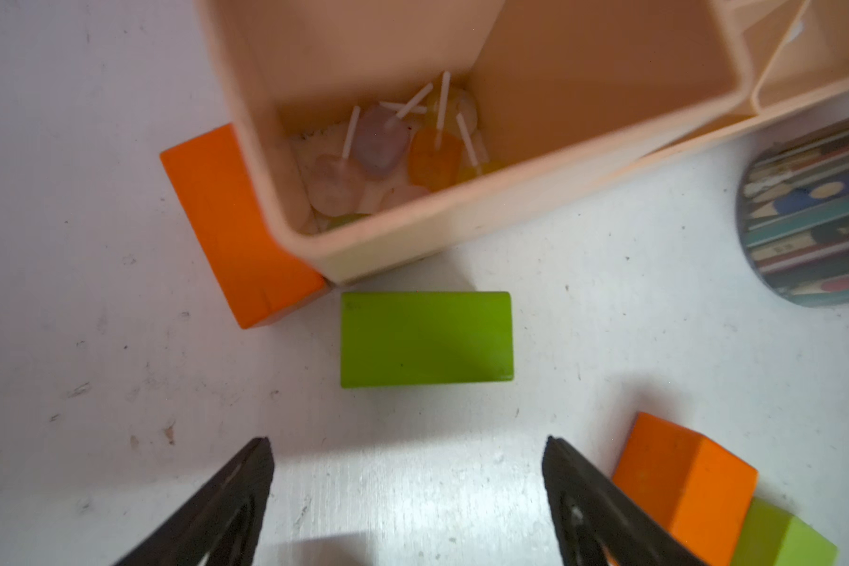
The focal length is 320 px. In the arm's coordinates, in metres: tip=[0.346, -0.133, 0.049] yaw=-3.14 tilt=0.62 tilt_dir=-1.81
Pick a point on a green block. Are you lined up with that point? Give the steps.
Green block: pixel (426, 338)
Where the gripper would land, going straight down: (388, 420)
Offset right in the picture ≈ 0.010 m
Offset up in the picture ≈ 0.032 m
Picture right, in the arm's axes = (cos(yaw), sin(yaw)) = (cos(-3.14), sin(-3.14)) = (-1.000, -0.002)
Picture up, in the arm's axes = (-sin(yaw), cos(yaw)) = (0.002, -1.000)
Move = offset right · picture right + offset up · picture up = 0.010 · (-1.000, -0.002) + 0.032 · (0.002, -1.000) = (-0.010, -0.032) m
New position = tip + move = (0.346, -0.133) + (-0.010, -0.032) = (0.336, -0.165) m
Length of the move = √((-0.010)² + (-0.032)²) = 0.034 m
Lined up (within 0.02 m)? 0.034 ≥ 0.02, so no
